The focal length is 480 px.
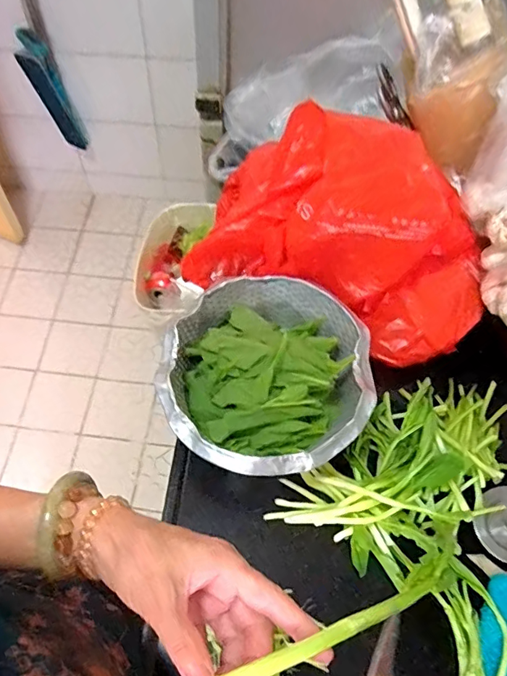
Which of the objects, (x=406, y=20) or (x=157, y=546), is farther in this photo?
(x=406, y=20)

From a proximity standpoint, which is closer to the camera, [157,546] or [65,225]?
[157,546]

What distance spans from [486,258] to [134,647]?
59.3 centimetres

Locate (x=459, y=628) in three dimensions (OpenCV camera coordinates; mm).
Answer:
(215, 307, 470)

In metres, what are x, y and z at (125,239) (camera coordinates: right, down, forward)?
(-0.475, -0.327, 1.823)

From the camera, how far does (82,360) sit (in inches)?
62.16

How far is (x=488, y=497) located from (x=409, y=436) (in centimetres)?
11.8

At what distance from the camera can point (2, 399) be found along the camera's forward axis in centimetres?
151.7

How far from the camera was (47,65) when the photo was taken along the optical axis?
1.464 m

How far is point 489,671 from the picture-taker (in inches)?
17.60

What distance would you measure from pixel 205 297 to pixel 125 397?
0.995 metres

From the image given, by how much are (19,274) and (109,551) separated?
1.721 metres

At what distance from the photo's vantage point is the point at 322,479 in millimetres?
545

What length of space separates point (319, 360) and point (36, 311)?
1.430 m

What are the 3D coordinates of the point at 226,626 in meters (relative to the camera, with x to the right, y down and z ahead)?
(-0.017, 0.192, 0.284)

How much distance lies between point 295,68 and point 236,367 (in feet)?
1.626

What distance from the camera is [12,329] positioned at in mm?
1678

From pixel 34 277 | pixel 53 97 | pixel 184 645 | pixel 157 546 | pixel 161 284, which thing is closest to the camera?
pixel 184 645

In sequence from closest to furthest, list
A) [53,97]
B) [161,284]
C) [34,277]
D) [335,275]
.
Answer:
1. [335,275]
2. [161,284]
3. [53,97]
4. [34,277]

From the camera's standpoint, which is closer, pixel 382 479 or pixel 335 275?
pixel 382 479

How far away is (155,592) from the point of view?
25.7 cm

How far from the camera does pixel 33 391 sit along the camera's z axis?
1.514 m

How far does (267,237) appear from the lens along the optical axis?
24.35 inches
